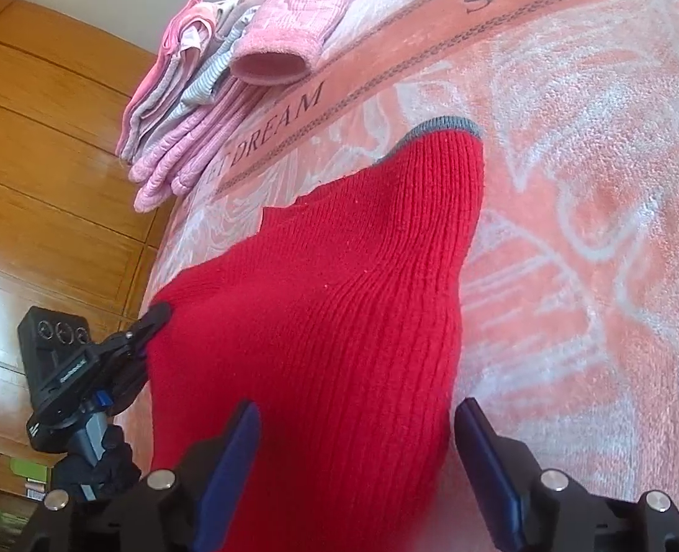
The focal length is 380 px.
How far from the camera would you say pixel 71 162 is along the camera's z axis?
4.998ft

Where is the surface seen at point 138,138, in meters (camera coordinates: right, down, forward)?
(-0.403, -0.284, 0.656)

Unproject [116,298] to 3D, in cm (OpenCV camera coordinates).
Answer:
(-107.2, 8.4, 161.0)

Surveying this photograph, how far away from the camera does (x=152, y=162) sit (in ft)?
2.04

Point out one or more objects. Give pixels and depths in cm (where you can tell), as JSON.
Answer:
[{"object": "folded red knit sweater", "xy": [342, 303]}, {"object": "pink bedspread", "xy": [634, 215], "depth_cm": 10.4}]

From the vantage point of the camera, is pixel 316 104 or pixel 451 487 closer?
pixel 451 487

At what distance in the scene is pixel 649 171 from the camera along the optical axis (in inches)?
4.03

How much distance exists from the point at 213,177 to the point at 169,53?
0.756 feet

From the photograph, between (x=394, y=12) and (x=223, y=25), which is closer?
(x=394, y=12)

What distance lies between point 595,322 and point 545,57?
14.5 cm

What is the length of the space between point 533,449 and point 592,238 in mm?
77

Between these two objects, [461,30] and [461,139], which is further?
[461,30]

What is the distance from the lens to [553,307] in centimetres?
11.6

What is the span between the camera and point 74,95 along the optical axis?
5.053 feet

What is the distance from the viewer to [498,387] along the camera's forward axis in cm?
11.9

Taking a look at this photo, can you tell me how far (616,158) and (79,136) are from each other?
85.72 inches

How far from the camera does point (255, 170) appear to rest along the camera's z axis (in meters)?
0.43

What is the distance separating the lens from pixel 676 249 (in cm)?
8.8
